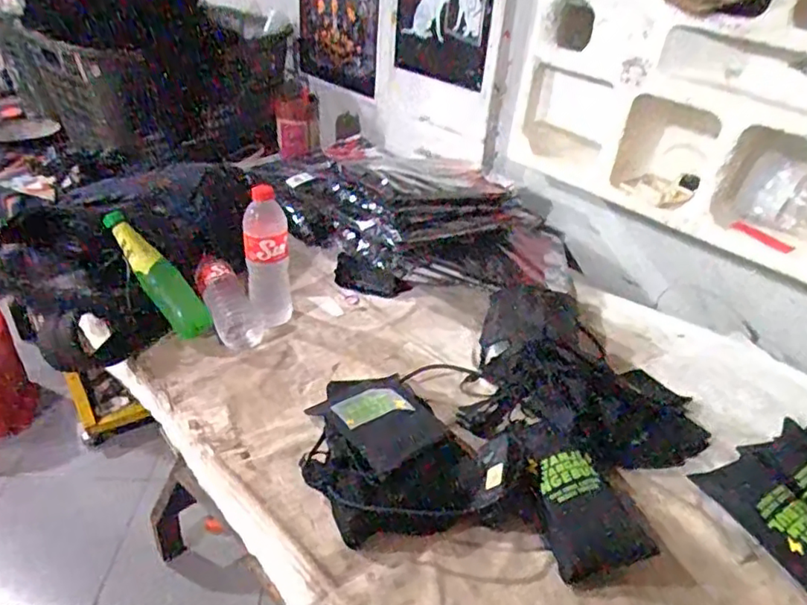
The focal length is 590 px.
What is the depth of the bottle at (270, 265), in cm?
91.3
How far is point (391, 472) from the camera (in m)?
0.68
